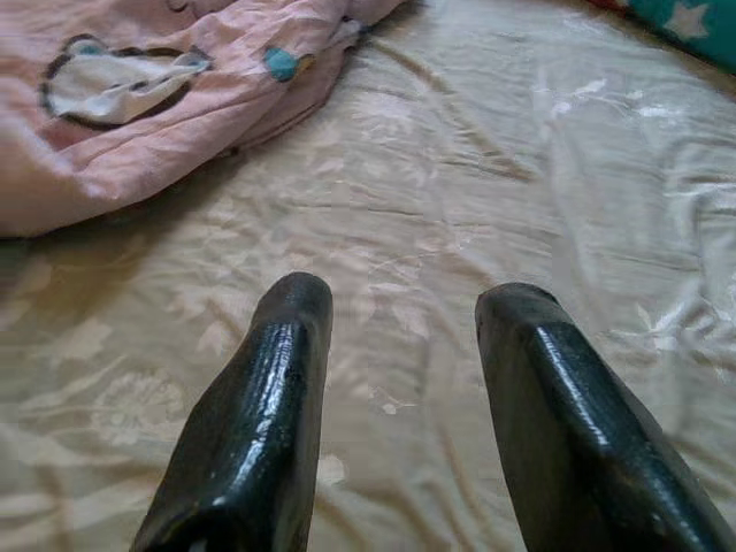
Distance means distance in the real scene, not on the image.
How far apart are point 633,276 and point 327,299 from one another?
445 mm

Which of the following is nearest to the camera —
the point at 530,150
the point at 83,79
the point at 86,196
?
the point at 86,196

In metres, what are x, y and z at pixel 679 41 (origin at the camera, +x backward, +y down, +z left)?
(-0.729, -0.373, -0.496)

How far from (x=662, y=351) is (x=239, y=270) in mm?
378

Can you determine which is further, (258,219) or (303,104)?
(303,104)

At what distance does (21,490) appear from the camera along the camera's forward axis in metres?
0.29

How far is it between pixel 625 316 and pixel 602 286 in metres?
0.04

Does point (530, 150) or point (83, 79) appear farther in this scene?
point (530, 150)

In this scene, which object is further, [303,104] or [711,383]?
[303,104]

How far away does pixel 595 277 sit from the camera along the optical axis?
44.7 cm

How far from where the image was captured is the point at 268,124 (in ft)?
1.70

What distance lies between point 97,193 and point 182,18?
34.6 cm

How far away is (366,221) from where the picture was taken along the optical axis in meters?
0.47

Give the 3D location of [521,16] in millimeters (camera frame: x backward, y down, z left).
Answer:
(-767, -434, -257)

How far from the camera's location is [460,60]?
67.0cm

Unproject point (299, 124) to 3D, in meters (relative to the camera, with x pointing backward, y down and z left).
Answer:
(-0.549, -0.179, 0.082)

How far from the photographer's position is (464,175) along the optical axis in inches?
20.59

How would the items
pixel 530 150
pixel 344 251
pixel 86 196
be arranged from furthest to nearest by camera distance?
1. pixel 530 150
2. pixel 344 251
3. pixel 86 196

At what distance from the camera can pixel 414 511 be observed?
305mm

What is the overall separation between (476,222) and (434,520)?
0.29 meters

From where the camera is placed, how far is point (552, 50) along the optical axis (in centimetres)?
71.2

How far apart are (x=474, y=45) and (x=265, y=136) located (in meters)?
0.39

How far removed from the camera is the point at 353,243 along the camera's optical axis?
0.45 metres
